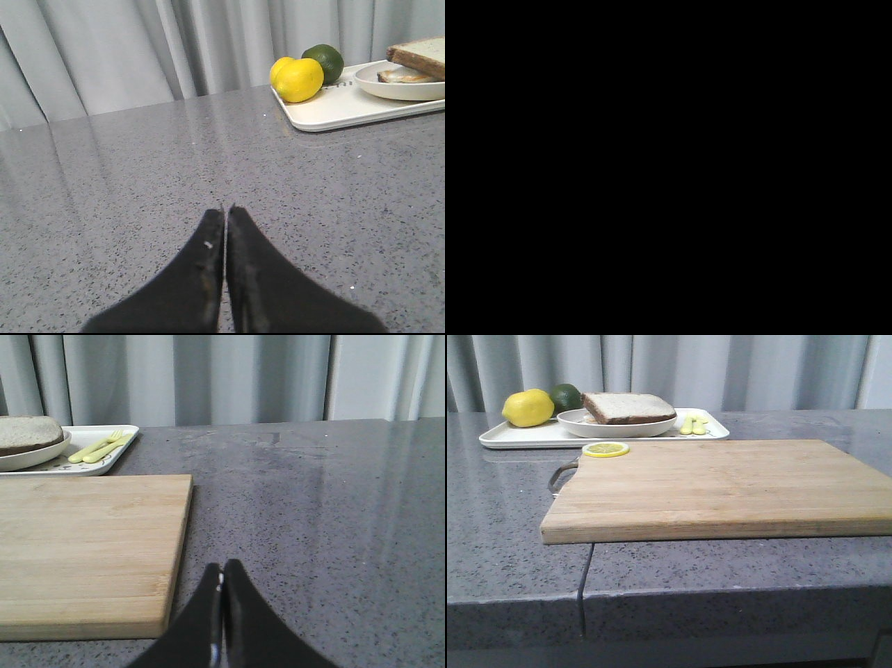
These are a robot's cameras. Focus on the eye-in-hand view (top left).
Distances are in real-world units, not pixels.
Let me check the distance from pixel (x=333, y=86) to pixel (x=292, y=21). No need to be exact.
196 millimeters.
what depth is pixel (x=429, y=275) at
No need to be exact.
191 millimeters.
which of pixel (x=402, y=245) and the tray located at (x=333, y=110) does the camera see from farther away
The tray located at (x=333, y=110).
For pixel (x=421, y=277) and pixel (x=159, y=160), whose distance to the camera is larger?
Pixel (x=159, y=160).
